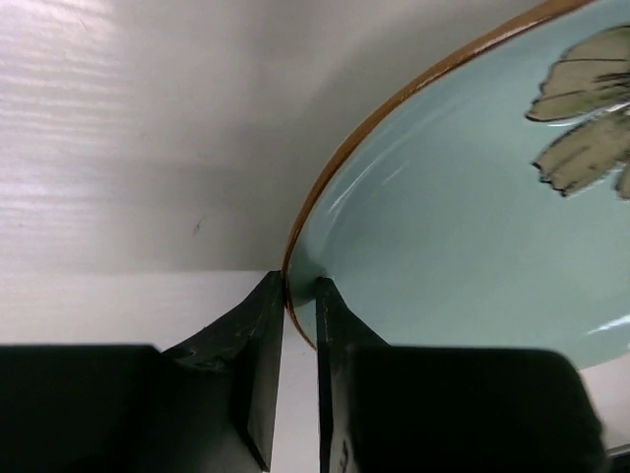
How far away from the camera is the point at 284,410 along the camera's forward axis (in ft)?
0.686

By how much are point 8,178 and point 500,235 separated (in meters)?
0.185

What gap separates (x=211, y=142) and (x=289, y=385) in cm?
13.2

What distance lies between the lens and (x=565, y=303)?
207 millimetres

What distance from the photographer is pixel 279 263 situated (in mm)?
157

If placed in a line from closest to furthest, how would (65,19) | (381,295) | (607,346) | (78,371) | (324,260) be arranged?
(78,371), (65,19), (324,260), (381,295), (607,346)

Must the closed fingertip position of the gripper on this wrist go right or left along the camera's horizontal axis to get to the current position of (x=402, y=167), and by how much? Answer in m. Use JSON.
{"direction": "right", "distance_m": 0.039}

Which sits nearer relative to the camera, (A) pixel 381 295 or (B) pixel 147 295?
(B) pixel 147 295

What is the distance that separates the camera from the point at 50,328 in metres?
0.140

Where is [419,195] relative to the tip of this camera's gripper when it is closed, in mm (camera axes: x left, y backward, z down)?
(-48, -4, -34)

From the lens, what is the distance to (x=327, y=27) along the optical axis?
116 millimetres

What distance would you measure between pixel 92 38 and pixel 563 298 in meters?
0.234

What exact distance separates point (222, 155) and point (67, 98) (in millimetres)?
45

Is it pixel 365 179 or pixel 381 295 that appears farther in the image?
pixel 381 295

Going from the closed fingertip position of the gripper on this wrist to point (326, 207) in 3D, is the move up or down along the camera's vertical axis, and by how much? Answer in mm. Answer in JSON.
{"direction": "up", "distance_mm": 29}

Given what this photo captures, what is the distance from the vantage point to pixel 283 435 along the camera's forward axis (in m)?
0.221

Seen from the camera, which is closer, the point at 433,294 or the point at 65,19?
the point at 65,19

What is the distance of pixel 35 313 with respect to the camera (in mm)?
136

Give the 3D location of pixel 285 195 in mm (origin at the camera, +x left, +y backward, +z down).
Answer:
(11, -141, -16)

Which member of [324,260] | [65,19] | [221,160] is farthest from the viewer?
[324,260]

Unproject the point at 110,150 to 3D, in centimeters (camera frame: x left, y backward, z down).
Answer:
(6.2, -11.6, -2.7)

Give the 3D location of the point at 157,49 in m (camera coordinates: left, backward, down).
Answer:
(0.044, -0.106, -0.053)

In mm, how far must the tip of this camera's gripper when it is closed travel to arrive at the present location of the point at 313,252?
13

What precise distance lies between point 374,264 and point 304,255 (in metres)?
0.033

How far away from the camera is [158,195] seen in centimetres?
12.7

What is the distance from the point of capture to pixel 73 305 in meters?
0.139
